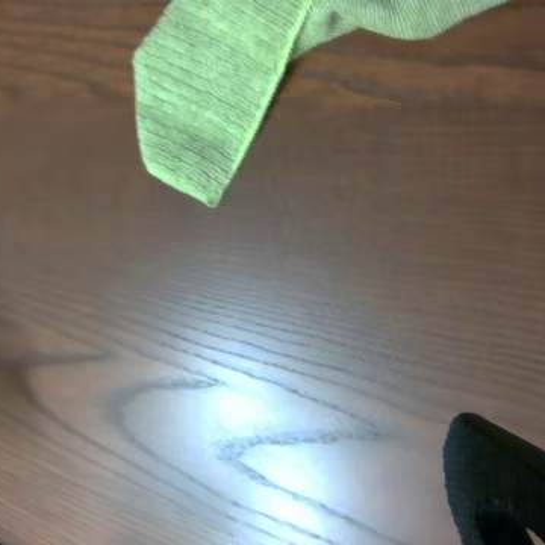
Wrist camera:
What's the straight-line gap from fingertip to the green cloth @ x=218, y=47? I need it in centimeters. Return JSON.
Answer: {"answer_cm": 25}
